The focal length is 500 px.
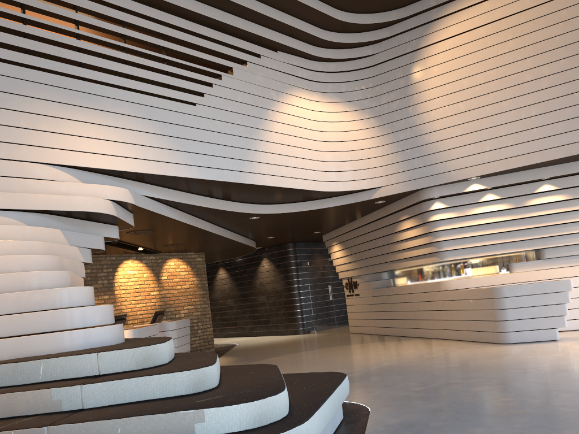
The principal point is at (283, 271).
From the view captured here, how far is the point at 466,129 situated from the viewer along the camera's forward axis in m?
8.07

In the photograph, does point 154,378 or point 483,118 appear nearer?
point 154,378

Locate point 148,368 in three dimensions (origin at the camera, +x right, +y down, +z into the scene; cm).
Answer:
(-100, 72, 367)

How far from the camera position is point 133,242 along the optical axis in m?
9.68

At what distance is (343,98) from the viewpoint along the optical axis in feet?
29.4

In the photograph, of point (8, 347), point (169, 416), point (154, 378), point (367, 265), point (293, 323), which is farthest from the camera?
point (293, 323)

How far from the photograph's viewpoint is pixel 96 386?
10.8 feet

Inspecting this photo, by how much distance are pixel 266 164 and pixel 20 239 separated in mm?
3897

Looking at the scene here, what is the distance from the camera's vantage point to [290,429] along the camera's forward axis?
294cm

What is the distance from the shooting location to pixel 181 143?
669 centimetres

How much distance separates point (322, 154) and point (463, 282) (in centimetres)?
345

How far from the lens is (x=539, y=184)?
26.6 ft

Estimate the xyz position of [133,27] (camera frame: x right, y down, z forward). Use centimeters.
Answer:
(-197, -318, 653)

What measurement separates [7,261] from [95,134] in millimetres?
2094

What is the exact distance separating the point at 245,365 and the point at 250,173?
146 inches

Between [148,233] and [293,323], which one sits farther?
[293,323]

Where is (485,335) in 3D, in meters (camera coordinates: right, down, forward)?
(3.32, 1.07, 8.21)

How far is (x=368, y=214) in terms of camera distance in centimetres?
1078

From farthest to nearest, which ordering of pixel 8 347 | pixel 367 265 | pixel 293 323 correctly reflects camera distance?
pixel 293 323, pixel 367 265, pixel 8 347

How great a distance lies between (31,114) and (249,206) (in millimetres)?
4176

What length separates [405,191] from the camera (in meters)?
8.61

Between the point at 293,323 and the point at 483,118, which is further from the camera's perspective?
the point at 293,323

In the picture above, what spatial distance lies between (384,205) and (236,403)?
24.8 ft
